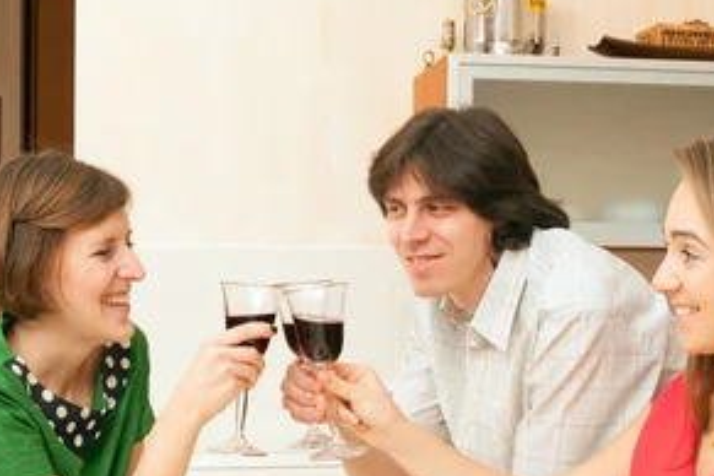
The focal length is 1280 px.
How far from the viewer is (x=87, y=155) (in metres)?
3.06

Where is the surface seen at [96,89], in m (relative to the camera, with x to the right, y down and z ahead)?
(-0.62, -0.36, 3.07)

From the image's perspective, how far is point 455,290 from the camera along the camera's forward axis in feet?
6.53

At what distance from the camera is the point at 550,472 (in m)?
1.81

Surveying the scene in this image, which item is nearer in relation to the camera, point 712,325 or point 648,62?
point 712,325

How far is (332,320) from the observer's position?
163cm

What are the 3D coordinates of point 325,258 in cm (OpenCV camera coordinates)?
(-8, 5, 311)

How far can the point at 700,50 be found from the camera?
292 cm

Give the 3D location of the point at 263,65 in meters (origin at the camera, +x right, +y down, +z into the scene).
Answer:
(-0.23, -0.42, 3.13)

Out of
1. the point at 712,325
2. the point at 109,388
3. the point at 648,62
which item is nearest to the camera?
the point at 712,325

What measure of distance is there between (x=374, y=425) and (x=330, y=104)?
1620mm

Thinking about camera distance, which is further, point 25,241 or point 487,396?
point 487,396

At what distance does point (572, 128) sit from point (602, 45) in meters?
0.20

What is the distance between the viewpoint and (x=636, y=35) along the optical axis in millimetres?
3238

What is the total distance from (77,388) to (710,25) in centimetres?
201

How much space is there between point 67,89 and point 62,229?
3.45 m

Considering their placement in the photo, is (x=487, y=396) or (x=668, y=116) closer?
(x=487, y=396)

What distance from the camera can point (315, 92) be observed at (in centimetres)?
315

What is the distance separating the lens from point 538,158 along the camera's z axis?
2976 millimetres

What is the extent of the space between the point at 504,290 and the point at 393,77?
4.36 ft

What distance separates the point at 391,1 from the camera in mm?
3181

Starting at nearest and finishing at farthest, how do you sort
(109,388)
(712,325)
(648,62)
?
(712,325) → (109,388) → (648,62)

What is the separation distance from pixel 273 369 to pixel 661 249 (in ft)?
3.16
